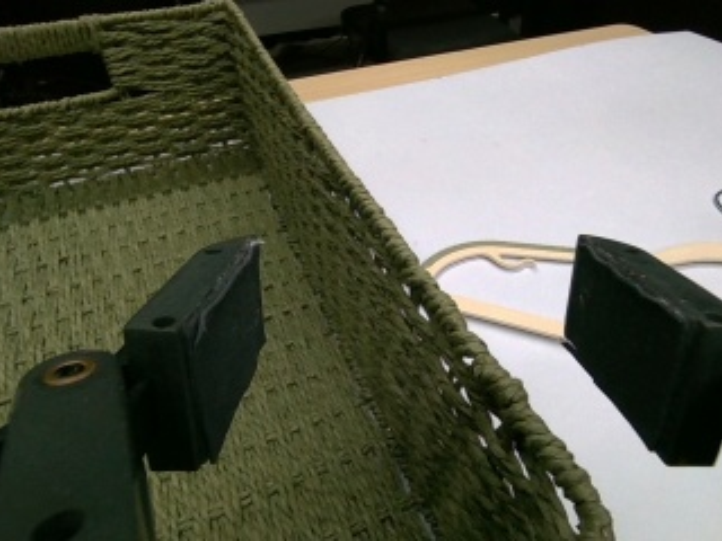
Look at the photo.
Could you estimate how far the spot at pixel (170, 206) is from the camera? 0.363 metres.
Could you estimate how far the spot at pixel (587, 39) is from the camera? 0.629 metres.
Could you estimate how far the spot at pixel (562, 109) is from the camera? 0.481 metres.
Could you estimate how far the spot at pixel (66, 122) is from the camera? 0.352 metres.
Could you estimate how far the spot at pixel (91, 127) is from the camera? 0.360 metres.
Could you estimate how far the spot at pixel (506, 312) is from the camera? 0.296 metres.
